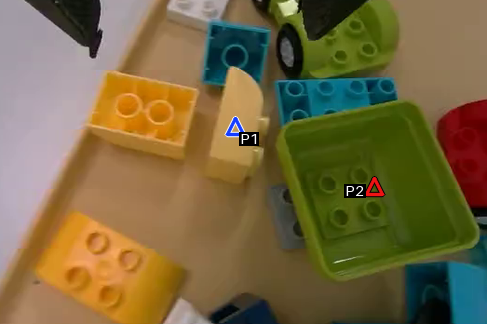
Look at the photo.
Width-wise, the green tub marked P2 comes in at 2.5in.
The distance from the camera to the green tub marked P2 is 6.5in.
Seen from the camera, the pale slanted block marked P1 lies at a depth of 6.5in.
